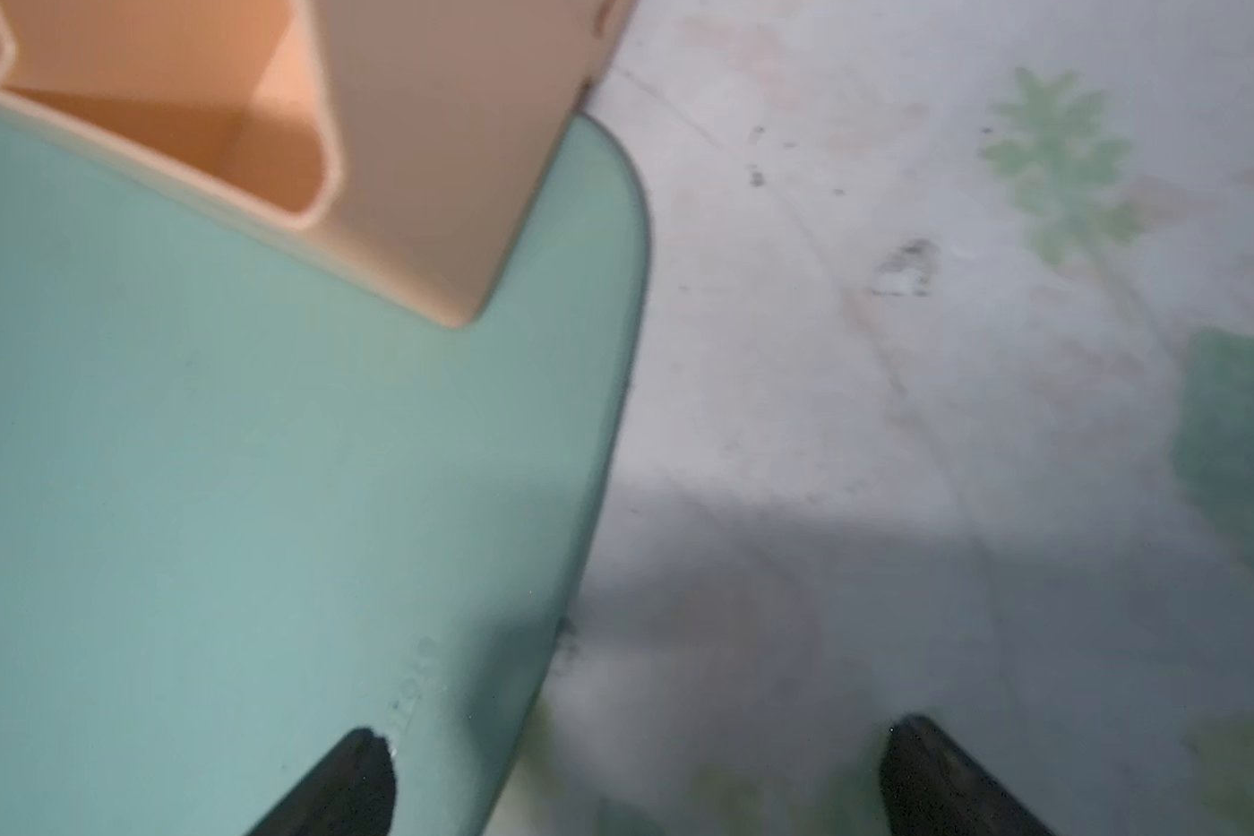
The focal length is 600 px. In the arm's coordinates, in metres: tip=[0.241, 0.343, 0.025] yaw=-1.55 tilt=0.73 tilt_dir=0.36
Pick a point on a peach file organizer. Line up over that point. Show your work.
Peach file organizer: at (318, 33)
Going straight down, the gripper lands at: (634, 715)
Error right in the image ~ -0.026 m
Error up in the image ~ 0.087 m
Image right, in the arm's axes = (cos(yaw), sin(yaw)) = (cos(-1.55), sin(-1.55)) = (0.021, -1.000)
Image up, in the arm's axes = (-sin(yaw), cos(yaw)) = (1.000, 0.021)
Move = error right * image right + error up * image up = -0.026 * (0.021, -1.000) + 0.087 * (1.000, 0.021) = (0.086, 0.028) m
New position = tip + move = (0.241, 0.343) + (0.086, 0.028) = (0.327, 0.371) m
Length of the move = sqrt(0.086**2 + 0.028**2) = 0.090 m
Already lined up (within 0.02 m)? 0.090 >= 0.02, so no
